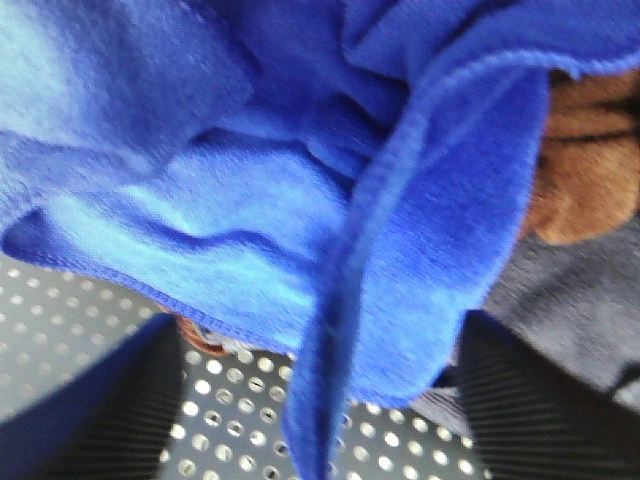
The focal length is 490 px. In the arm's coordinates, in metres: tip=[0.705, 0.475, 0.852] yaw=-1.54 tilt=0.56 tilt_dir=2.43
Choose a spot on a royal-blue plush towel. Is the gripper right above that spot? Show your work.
Royal-blue plush towel: at (301, 200)
Going straight down, the gripper lands at: (360, 258)
Offset right in the picture: about -0.028 m
Offset up in the picture: about -0.004 m
Picture right, in the arm's axes = (cos(yaw), sin(yaw)) = (cos(-1.54), sin(-1.54)) = (0.031, -1.000)
Picture up, in the arm's axes = (-sin(yaw), cos(yaw)) = (1.000, 0.031)
Move = offset right * picture right + offset up * picture up = -0.028 * (0.031, -1.000) + (-0.004) * (1.000, 0.031) = (-0.005, 0.028) m
Target = tip + move = (0.705, 0.475) + (-0.005, 0.028) = (0.700, 0.503) m
Length of the move = sqrt((-0.005)^2 + 0.028^2) = 0.028 m
Lined up (within 0.02 m)? 0.028 >= 0.02, so no
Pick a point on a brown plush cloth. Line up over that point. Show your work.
Brown plush cloth: at (585, 170)
Going straight down, the gripper lands at: (360, 258)
Offset right in the picture: about 0.050 m
Offset up in the picture: about 0.023 m
Picture right, in the arm's axes = (cos(yaw), sin(yaw)) = (cos(-1.54), sin(-1.54)) = (0.031, -1.000)
Picture up, in the arm's axes = (-sin(yaw), cos(yaw)) = (1.000, 0.031)
Move = offset right * picture right + offset up * picture up = 0.050 * (0.031, -1.000) + 0.023 * (1.000, 0.031) = (0.025, -0.049) m
Target = tip + move = (0.705, 0.475) + (0.025, -0.049) = (0.730, 0.426) m
Length of the move = sqrt(0.025^2 + (-0.049)^2) = 0.055 m
Lined up before the move (within 0.02 m)? 0.055 >= 0.02, so no
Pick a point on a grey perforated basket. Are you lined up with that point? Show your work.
Grey perforated basket: at (231, 421)
Going straight down, the gripper lands at: (360, 258)
Offset right in the picture: about -0.041 m
Offset up in the picture: about -0.100 m
Picture right, in the arm's axes = (cos(yaw), sin(yaw)) = (cos(-1.54), sin(-1.54)) = (0.031, -1.000)
Picture up, in the arm's axes = (-sin(yaw), cos(yaw)) = (1.000, 0.031)
Move = offset right * picture right + offset up * picture up = -0.041 * (0.031, -1.000) + (-0.100) * (1.000, 0.031) = (-0.101, 0.038) m
Target = tip + move = (0.705, 0.475) + (-0.101, 0.038) = (0.604, 0.513) m
Length of the move = sqrt((-0.101)^2 + 0.038^2) = 0.108 m
Lined up (within 0.02 m)? 0.108 >= 0.02, so no
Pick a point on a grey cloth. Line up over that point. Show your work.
Grey cloth: at (560, 301)
Going straight down, the gripper lands at: (360, 258)
Offset right in the picture: about 0.058 m
Offset up in the picture: about -0.016 m
Picture right, in the arm's axes = (cos(yaw), sin(yaw)) = (cos(-1.54), sin(-1.54)) = (0.031, -1.000)
Picture up, in the arm's axes = (-sin(yaw), cos(yaw)) = (1.000, 0.031)
Move = offset right * picture right + offset up * picture up = 0.058 * (0.031, -1.000) + (-0.016) * (1.000, 0.031) = (-0.014, -0.058) m
Target = tip + move = (0.705, 0.475) + (-0.014, -0.058) = (0.691, 0.417) m
Length of the move = sqrt((-0.014)^2 + (-0.058)^2) = 0.060 m
Lined up before the move (within 0.02 m)? 0.060 >= 0.02, so no
